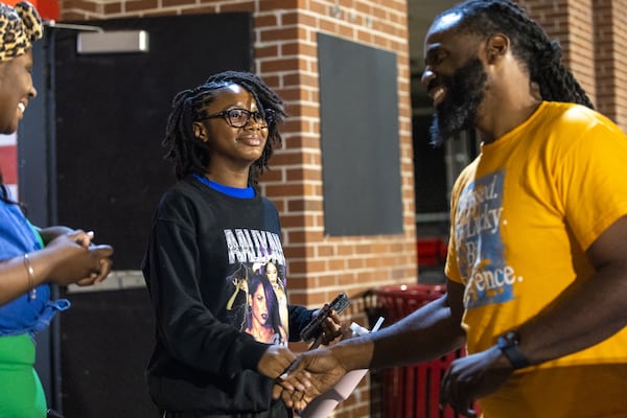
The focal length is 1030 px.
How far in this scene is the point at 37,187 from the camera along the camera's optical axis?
221 inches

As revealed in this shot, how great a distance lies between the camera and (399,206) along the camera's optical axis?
6.46 m

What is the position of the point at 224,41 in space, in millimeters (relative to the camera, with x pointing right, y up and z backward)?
(-485, 910, -5598)

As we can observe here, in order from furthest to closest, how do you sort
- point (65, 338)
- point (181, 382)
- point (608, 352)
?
point (65, 338), point (181, 382), point (608, 352)

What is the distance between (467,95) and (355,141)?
3502 mm

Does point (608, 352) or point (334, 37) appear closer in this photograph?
point (608, 352)

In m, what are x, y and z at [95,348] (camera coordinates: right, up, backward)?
(-1.17, -0.75, -5.54)

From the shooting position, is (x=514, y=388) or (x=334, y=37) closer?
(x=514, y=388)

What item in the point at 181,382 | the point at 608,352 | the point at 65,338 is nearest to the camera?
the point at 608,352

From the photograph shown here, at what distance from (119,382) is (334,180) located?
5.31 feet

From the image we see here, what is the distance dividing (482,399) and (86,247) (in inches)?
41.8

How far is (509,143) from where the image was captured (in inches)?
98.8

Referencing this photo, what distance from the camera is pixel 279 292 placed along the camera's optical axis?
349cm

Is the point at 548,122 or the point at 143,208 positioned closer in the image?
the point at 548,122

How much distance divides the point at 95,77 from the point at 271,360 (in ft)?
9.94

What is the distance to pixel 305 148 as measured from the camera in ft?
18.4

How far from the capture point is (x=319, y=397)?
11.3ft

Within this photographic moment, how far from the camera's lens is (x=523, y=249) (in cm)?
237

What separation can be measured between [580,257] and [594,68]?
810cm

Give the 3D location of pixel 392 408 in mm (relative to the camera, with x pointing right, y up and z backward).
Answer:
(460, -1161, -6020)

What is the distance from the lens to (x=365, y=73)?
6148 mm

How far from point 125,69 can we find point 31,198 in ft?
2.84

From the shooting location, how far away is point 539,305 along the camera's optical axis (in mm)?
2350
